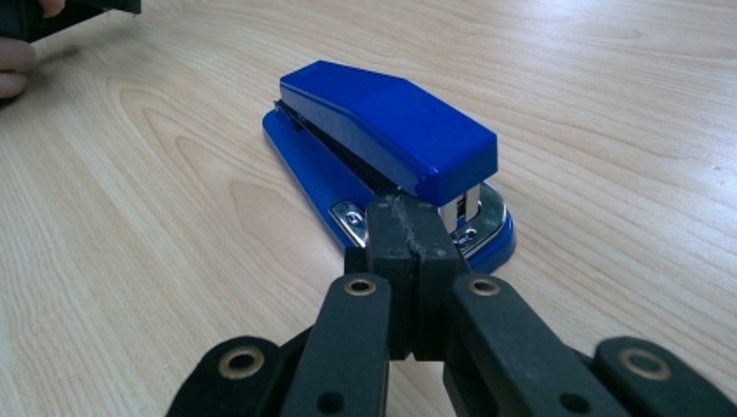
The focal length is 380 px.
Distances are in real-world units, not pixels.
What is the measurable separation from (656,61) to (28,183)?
346mm

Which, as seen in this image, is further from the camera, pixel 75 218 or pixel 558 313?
pixel 75 218

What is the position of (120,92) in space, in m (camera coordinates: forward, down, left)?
(0.259, -0.079, 0.170)

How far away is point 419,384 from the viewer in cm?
11.3

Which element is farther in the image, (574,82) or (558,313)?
(574,82)

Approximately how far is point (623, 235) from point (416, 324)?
0.10 m

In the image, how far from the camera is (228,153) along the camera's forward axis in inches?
7.83

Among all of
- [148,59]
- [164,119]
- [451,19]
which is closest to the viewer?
[164,119]

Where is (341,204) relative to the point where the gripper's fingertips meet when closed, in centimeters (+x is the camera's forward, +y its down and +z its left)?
(2.3, -0.8, 1.8)

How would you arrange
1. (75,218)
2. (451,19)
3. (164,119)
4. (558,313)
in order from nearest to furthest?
(558,313) → (75,218) → (164,119) → (451,19)

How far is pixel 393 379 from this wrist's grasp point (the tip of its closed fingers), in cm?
4.6

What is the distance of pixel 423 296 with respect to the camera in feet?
0.25

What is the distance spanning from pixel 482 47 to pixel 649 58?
8.8cm

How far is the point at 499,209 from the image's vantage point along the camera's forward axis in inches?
5.15

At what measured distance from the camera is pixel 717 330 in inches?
4.40

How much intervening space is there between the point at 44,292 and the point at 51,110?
0.17m

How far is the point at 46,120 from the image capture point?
0.25 metres

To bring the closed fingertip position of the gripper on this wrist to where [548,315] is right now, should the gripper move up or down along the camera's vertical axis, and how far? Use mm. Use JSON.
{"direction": "down", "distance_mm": 28}

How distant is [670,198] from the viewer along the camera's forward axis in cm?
14.3

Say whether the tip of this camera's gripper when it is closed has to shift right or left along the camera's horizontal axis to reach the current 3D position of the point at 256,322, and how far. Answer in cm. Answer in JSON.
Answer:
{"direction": "left", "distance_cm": 4.8}

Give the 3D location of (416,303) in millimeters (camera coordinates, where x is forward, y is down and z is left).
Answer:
(78, 20, -10)

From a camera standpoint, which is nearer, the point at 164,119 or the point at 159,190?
the point at 159,190

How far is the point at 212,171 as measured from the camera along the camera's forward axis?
0.19 meters

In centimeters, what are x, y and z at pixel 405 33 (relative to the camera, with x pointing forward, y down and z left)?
(25.6, -11.9, -2.6)

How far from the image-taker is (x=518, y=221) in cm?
14.6

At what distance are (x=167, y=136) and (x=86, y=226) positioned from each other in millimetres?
66

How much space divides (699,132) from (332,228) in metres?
0.16
